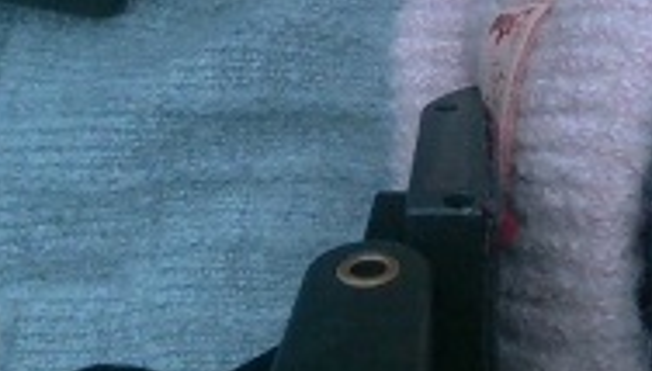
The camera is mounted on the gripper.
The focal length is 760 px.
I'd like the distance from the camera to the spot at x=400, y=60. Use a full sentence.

The camera is separated from the spot at x=400, y=60 by 11.8 cm.

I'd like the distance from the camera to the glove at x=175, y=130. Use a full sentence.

The camera is separated from the glove at x=175, y=130 by 11.6 cm.

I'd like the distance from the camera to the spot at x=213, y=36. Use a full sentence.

The camera is separated from the spot at x=213, y=36 by 11.9 cm.

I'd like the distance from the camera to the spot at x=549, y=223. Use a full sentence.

The camera is separated from the spot at x=549, y=223 by 8.4 cm.

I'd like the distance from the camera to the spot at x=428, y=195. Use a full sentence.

The camera is separated from the spot at x=428, y=195 by 7.7 cm.

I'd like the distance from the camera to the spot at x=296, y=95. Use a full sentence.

The camera is separated from the spot at x=296, y=95 by 11.9 cm.

